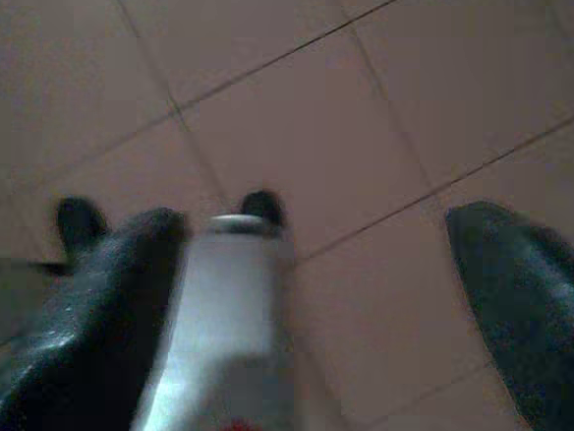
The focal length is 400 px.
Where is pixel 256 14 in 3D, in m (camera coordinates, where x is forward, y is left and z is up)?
(0.582, 0.045, 0.297)

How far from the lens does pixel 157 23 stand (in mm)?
576

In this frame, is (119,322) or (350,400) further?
(350,400)

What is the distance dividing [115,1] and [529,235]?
0.655 meters

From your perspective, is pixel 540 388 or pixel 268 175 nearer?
pixel 540 388

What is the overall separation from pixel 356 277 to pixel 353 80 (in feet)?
0.992

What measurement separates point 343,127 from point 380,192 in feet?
0.378

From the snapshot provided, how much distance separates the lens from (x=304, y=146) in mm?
602

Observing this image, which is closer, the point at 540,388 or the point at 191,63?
the point at 540,388

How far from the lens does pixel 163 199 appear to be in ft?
1.959

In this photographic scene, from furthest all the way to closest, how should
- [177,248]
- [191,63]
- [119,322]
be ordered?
[191,63] > [177,248] > [119,322]

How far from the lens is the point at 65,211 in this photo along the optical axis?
58.6cm

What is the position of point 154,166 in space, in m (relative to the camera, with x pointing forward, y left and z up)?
(0.592, 0.195, 0.072)

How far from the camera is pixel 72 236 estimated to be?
1.920 feet

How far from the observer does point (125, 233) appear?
7.8 cm

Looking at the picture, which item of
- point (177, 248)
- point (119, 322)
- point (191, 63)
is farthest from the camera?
point (191, 63)

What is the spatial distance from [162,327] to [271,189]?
532mm

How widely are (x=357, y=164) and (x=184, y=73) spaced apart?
0.955ft

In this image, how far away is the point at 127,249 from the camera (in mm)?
72

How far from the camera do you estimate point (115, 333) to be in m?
0.063

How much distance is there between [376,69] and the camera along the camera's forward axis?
59.6 centimetres

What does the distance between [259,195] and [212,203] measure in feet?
0.235

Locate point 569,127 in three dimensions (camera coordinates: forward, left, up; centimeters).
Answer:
(61.5, -44.5, 13.9)
